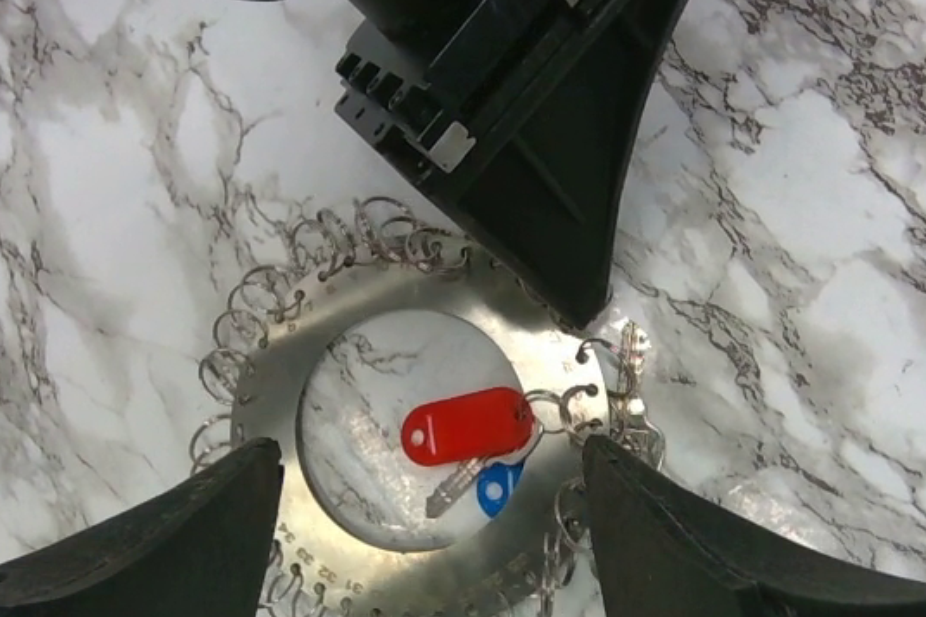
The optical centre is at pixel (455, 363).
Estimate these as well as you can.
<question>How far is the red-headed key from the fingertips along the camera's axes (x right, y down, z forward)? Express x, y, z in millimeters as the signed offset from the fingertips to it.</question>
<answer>(15, 1, 84)</answer>
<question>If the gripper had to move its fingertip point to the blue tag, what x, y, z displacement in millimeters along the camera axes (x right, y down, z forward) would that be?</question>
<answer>(21, 21, 86)</answer>
